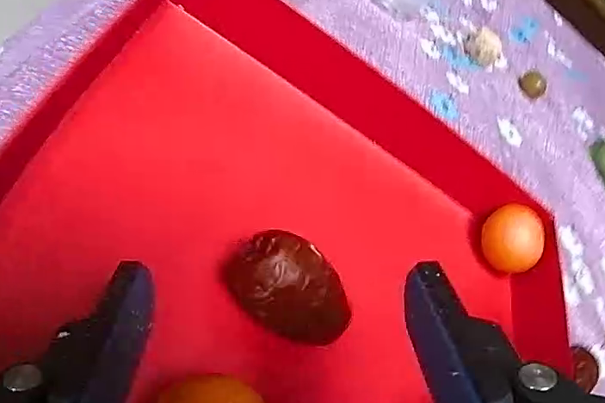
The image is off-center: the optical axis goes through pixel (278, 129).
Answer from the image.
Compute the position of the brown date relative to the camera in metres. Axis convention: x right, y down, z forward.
(0.002, 0.046, 0.155)

